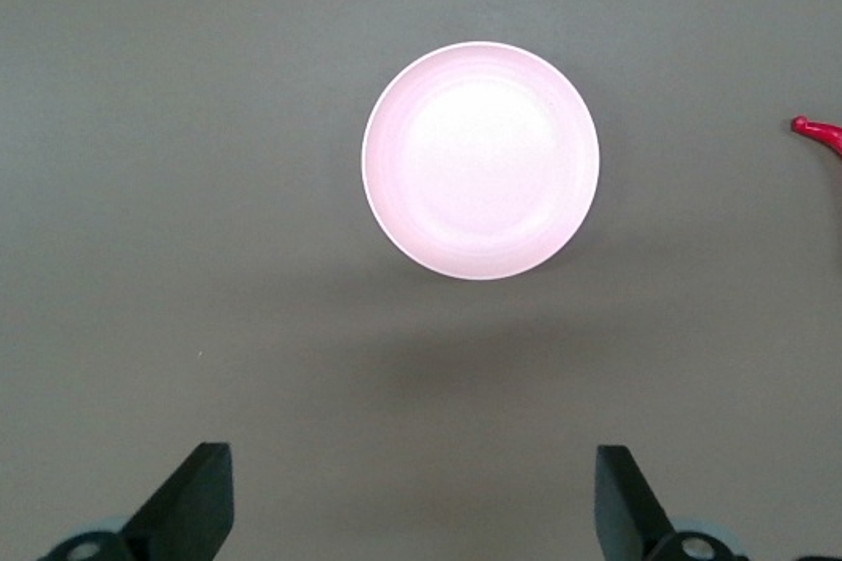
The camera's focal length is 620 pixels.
Width-wise, the pink plate comes in at 0.195 meters.
